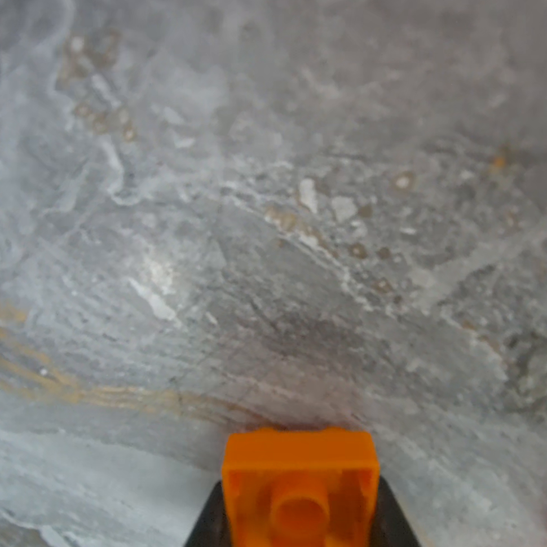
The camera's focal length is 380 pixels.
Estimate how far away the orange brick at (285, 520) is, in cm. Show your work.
Real size: about 3.0 cm
Edges: (229, 520), (371, 520)
Apparent size = 371 - 229 = 142 px
Depth = focal length * real size / apparent size = 380 * 3.0 / 142 = 8.0 cm
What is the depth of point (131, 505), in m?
0.098
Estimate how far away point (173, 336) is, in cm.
8.3
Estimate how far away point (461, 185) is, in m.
0.072
